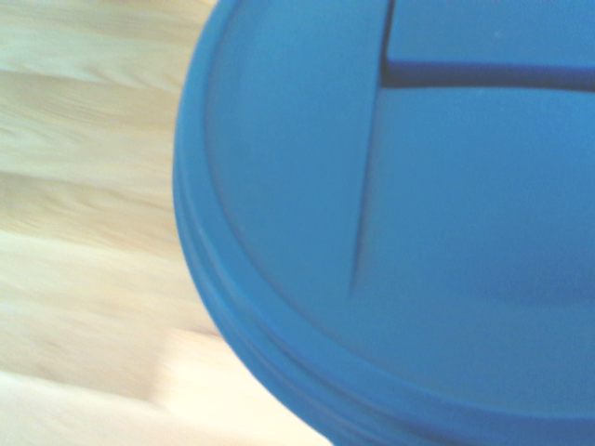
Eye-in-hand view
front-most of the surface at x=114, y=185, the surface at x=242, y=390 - the surface at x=242, y=390
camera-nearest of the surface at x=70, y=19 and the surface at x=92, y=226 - the surface at x=92, y=226
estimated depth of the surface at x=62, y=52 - 51.3 cm
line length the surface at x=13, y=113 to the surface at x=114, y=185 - 12.1 cm
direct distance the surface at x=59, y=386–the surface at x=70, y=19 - 33.8 cm
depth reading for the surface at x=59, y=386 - 37.8 cm
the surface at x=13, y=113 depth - 48.3 cm
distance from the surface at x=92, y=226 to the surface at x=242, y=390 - 17.1 cm
